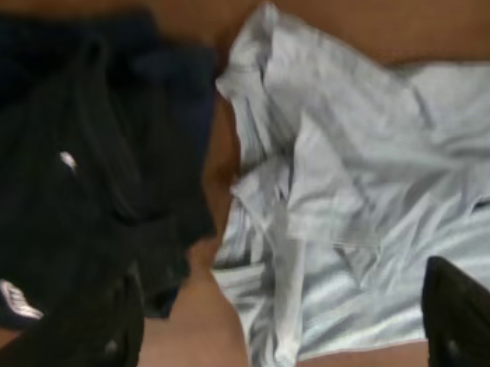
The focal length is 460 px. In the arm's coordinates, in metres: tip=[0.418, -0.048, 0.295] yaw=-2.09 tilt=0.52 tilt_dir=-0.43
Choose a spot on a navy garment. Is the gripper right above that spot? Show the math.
Navy garment: at (2, 93)
Where the gripper would land: (300, 184)
Offset right in the picture ≈ -0.241 m
Offset up in the picture ≈ 0.071 m
Picture right, in the arm's axes = (cos(yaw), sin(yaw)) = (cos(-2.09), sin(-2.09)) = (-0.496, -0.868)
Picture up, in the arm's axes = (-sin(yaw), cos(yaw)) = (0.868, -0.496)
Move = offset right × picture right + offset up × picture up = -0.241 × (-0.496, -0.868) + 0.071 × (0.868, -0.496) = (0.181, 0.174) m
New position = tip + move = (0.418, -0.048) + (0.181, 0.174) = (0.599, 0.126) m
Distance to move = √(0.181² + 0.174²) = 0.251 m
Lined up (within 0.02 m)? 0.251 ≥ 0.02, so no
